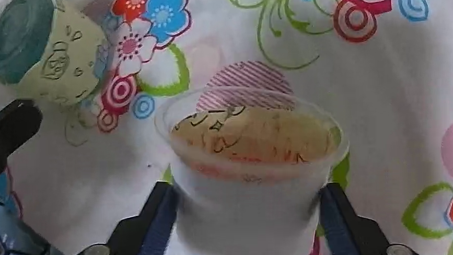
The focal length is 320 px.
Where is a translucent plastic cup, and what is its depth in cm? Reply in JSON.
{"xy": [230, 224], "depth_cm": 10.8}
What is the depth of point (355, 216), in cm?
9.3
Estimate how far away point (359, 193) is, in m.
0.173
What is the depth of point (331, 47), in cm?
19.2
